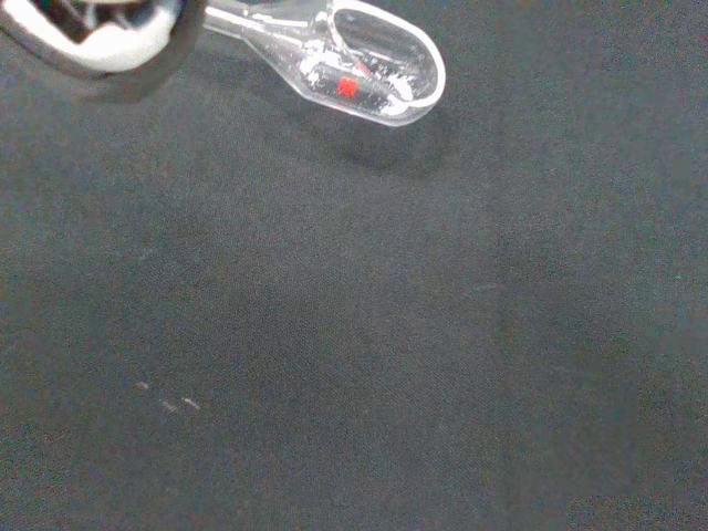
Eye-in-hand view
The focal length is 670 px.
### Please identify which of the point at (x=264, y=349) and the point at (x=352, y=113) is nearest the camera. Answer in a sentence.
The point at (x=264, y=349) and the point at (x=352, y=113) differ in depth, and the closer of them is the point at (x=264, y=349).

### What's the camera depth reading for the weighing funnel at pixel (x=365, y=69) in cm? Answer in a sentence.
The camera is separated from the weighing funnel at pixel (x=365, y=69) by 23.3 centimeters.

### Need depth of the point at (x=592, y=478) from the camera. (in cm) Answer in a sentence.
From the viewpoint of this photo, the point at (x=592, y=478) is 21.4 centimeters away.

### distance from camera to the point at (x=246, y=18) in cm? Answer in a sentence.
Measured from the camera, the point at (x=246, y=18) is 23.8 centimeters away.

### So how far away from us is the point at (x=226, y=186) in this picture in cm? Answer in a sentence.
The image puts the point at (x=226, y=186) at a depth of 23.0 centimeters.

